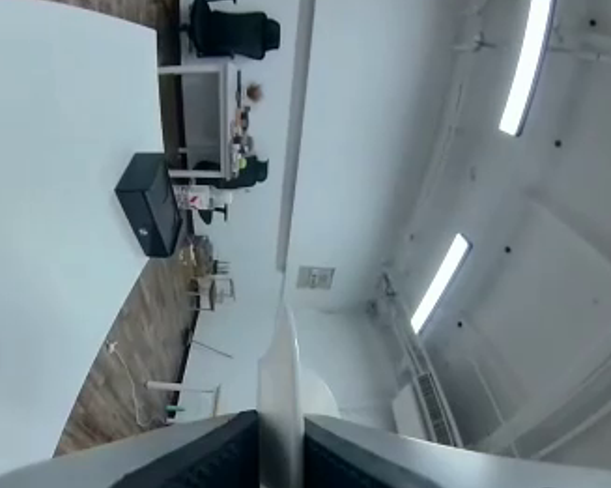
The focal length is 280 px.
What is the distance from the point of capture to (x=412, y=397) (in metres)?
2.697

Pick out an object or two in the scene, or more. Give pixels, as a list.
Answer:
- plate (281,361)

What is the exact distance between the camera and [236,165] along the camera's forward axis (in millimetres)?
2358

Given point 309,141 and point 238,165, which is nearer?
point 238,165

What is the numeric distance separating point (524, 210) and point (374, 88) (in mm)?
1869

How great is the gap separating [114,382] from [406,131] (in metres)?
3.681

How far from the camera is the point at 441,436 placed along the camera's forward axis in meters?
2.215

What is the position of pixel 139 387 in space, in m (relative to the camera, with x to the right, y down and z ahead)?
(-1.410, 1.224, 1.957)

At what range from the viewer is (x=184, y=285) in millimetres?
3413

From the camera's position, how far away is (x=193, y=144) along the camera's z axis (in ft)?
9.941

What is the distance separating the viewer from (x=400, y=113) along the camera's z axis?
2975 mm

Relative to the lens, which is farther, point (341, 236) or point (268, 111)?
point (341, 236)

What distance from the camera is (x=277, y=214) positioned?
3.614 metres

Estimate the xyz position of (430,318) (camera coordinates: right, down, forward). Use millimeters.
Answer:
(1264, 724, 2672)

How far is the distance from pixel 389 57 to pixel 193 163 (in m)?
2.430

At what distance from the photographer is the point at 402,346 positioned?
345.7 cm

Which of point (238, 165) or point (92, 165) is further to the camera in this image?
point (238, 165)

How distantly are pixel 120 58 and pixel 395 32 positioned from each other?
299.6cm
